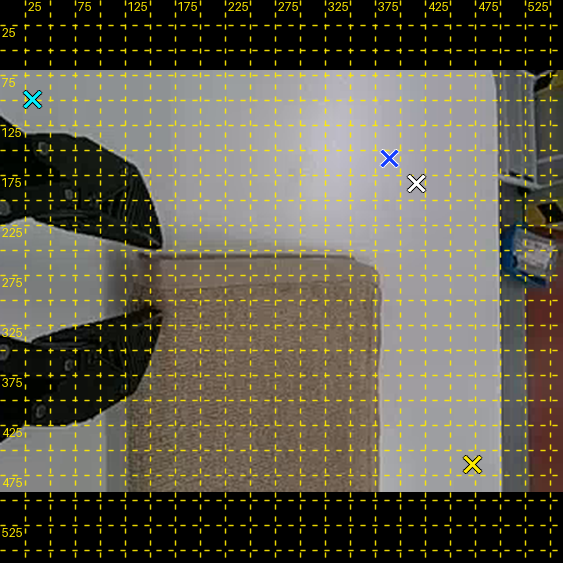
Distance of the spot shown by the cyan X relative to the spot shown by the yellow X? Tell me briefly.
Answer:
roughly 42.5 centimeters
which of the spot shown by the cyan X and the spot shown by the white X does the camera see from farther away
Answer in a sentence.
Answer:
The spot shown by the white X lies farther out.
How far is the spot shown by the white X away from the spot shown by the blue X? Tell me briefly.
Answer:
Around 3.4 centimeters.
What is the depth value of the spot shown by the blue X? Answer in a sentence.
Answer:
The camera is 30.7 centimeters from the spot shown by the blue X.
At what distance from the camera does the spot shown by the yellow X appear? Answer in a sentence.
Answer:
Its depth is about 34.2 centimeters.
